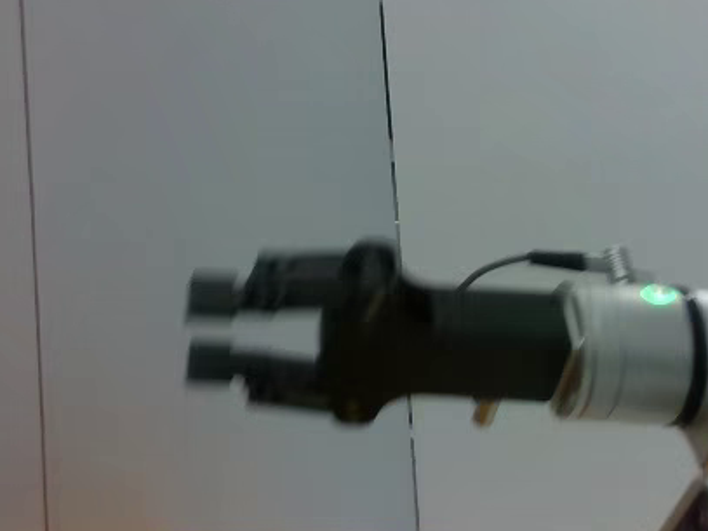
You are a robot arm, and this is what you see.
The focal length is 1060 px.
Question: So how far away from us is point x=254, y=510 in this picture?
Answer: around 71.4 cm

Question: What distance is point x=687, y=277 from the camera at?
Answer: around 80.8 cm

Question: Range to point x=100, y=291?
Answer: around 60.7 cm

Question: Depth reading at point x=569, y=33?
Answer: around 85.7 cm

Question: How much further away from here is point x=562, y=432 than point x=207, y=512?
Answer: around 17.6 cm

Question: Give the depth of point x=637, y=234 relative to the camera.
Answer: around 82.6 cm

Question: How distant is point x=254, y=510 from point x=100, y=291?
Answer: around 20.1 cm

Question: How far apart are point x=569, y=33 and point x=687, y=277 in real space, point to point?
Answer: around 21.7 cm

